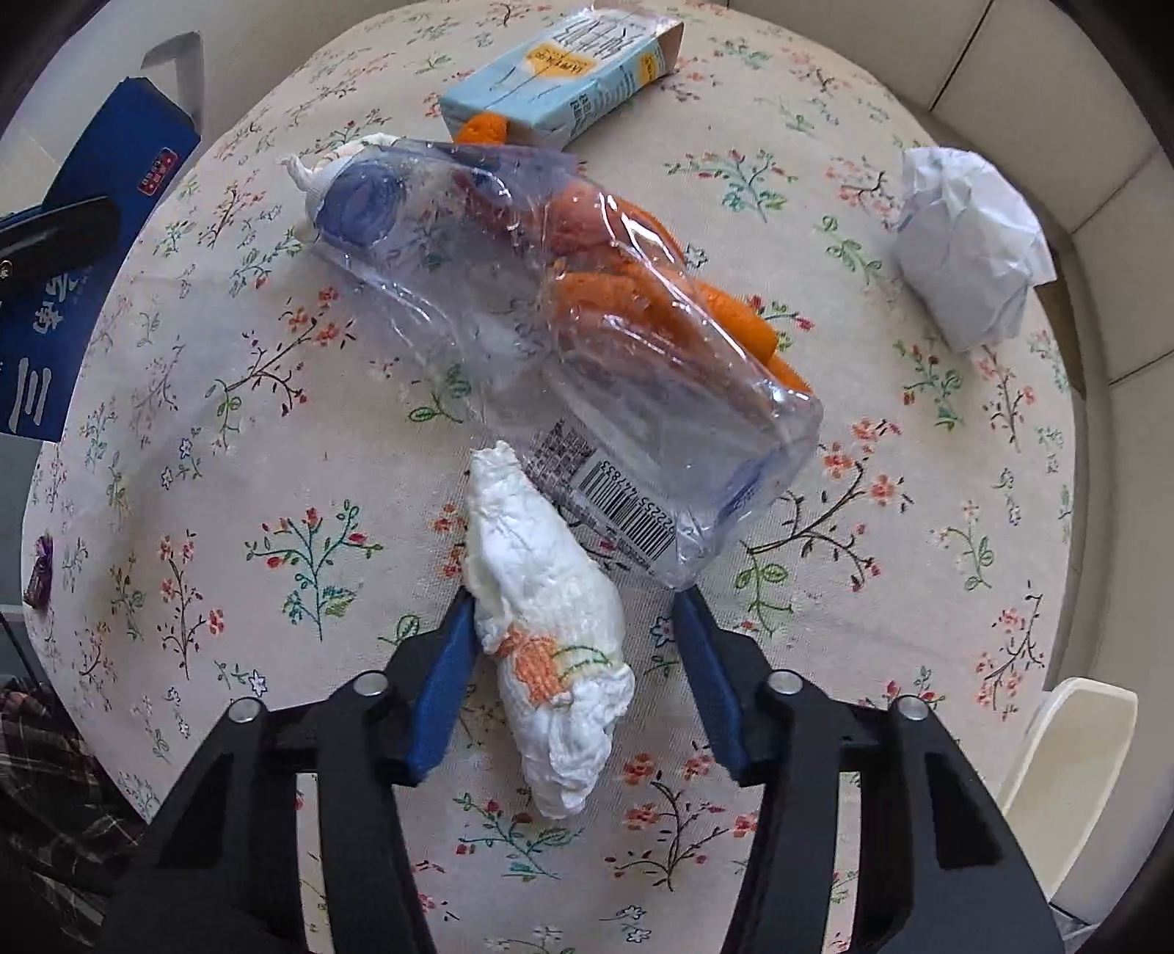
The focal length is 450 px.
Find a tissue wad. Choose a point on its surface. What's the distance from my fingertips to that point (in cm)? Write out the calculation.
Where the fingertips would meet: at (582, 610), depth ≈ 12.9 cm
Tissue wad: at (547, 631), depth ≈ 9.5 cm
Forward = object depth − fingertip depth = 9.5 − 12.9 = -3.4 cm
Right of the fingertips ≈ -0.8 cm
Down from the fingertips ≈ -0.5 cm
Total distance = √(forward² + right² + down²) = √((-3.4)² + (-0.8)² + (-0.5)²) = 3.5 cm
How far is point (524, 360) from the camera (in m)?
0.134
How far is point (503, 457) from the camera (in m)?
0.107
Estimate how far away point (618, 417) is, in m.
0.105
